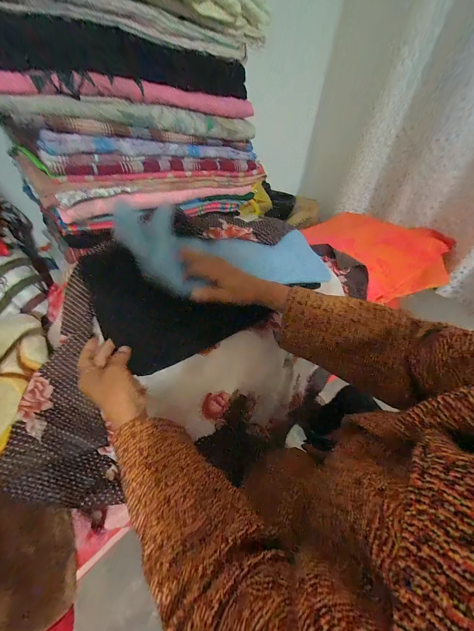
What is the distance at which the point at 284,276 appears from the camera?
0.548 m

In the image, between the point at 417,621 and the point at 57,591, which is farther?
the point at 57,591

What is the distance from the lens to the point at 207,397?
0.401 m

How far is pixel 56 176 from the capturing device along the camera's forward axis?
467 mm

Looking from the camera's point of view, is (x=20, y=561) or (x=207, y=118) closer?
(x=20, y=561)

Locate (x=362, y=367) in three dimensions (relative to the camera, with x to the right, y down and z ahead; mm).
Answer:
(170, 71, 334)

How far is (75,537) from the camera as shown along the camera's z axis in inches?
12.92

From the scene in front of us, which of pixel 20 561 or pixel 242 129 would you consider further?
pixel 242 129

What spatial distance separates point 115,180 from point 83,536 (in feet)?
2.000

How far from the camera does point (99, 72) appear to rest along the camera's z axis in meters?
0.432

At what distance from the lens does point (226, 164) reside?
638 millimetres

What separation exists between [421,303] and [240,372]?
95.8cm

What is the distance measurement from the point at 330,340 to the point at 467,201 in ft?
3.192

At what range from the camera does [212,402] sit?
1.306ft

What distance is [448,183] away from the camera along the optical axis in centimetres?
90.8

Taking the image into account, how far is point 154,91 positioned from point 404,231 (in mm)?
1000

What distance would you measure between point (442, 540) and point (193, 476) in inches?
9.26

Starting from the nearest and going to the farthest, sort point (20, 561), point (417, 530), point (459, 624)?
point (459, 624) < point (417, 530) < point (20, 561)

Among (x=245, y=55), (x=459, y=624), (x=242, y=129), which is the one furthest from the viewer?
(x=242, y=129)

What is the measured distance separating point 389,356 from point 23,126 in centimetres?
66.5

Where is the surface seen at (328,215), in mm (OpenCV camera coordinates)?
(445, -490, 1210)

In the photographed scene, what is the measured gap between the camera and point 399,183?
1.028 meters

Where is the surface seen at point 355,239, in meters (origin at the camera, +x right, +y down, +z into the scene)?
(0.507, -0.324, 1.058)
